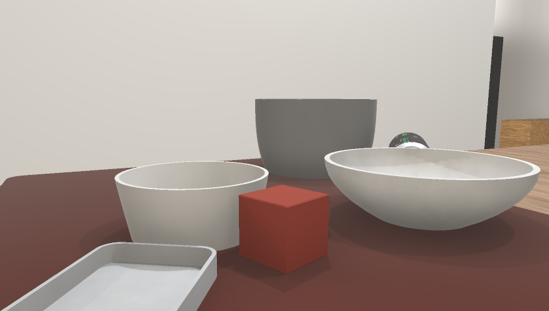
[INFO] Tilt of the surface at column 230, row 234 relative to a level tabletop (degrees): 78°
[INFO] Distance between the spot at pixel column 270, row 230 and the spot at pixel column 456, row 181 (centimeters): 12.6 centimetres
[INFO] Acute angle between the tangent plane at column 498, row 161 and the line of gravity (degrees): 9°
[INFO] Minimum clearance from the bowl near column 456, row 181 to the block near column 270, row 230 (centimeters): 4.5 centimetres
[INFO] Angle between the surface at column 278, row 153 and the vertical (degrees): 11°
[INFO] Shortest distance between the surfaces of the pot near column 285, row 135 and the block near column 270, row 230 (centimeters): 20.8 centimetres
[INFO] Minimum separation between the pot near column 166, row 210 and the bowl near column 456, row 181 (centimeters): 5.2 centimetres
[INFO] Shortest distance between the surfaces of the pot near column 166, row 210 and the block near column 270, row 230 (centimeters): 0.6 centimetres
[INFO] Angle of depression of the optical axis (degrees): 8°
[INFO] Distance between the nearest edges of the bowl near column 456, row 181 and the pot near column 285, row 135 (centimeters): 7.0 centimetres
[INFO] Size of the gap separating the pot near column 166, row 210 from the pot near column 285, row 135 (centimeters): 15.2 centimetres
